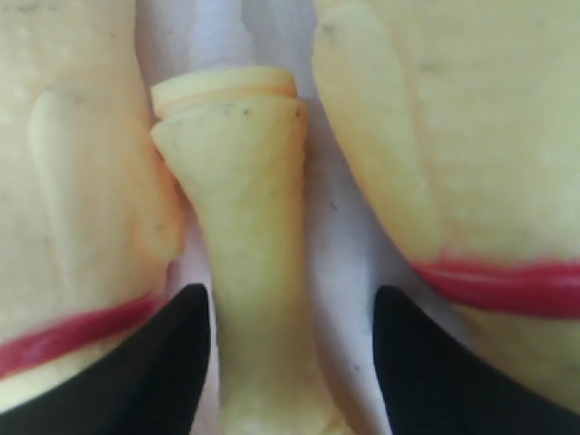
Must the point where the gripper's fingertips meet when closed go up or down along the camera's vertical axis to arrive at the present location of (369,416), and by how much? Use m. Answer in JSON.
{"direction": "down", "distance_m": 0.032}

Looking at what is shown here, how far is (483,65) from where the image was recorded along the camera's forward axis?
0.069 meters

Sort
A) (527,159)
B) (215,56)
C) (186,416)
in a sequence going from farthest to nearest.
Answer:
(215,56), (186,416), (527,159)

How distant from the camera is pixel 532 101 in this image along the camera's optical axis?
2.62 inches

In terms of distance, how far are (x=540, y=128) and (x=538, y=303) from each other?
0.086 feet

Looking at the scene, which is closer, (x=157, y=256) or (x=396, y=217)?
(x=396, y=217)

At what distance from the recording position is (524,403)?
0.221 feet

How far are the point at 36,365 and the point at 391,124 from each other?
0.092 meters

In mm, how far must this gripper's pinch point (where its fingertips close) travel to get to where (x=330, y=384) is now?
30

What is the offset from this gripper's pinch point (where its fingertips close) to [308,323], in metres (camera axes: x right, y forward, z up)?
(0.003, -0.004, -0.001)

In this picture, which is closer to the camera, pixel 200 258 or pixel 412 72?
pixel 412 72

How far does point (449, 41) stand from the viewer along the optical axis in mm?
70

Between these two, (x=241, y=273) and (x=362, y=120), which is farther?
(x=241, y=273)

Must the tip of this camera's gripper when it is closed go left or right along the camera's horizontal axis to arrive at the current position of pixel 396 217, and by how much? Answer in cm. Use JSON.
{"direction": "right", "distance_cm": 1.8}

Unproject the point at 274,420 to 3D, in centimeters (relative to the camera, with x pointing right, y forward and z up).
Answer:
(-0.3, 10.4, -5.2)

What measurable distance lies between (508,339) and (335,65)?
0.057 m

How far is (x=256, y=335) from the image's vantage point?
10.7 centimetres

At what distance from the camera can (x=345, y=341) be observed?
13.3 cm

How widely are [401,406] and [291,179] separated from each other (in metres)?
0.056

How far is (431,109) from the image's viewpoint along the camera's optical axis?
72 millimetres

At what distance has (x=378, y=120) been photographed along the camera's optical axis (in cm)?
7.9

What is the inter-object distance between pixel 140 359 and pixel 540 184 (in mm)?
71

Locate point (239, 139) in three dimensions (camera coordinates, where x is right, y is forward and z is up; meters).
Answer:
(-0.012, 0.105, 0.014)

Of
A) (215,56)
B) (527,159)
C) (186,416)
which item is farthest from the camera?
(215,56)

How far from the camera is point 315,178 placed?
0.442 feet

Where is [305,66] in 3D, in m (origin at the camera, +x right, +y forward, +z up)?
(0.005, 0.135, 0.039)

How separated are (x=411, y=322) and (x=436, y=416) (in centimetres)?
2.3
